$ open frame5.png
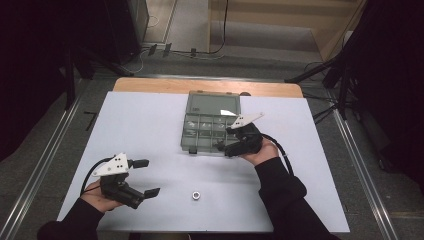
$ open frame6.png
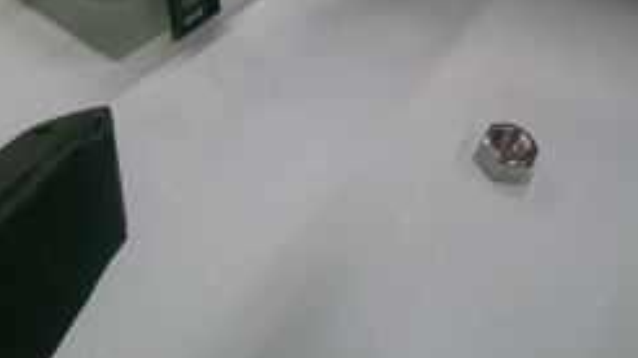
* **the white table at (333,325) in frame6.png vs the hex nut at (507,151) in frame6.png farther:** hex nut
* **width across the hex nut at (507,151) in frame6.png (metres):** 0.021
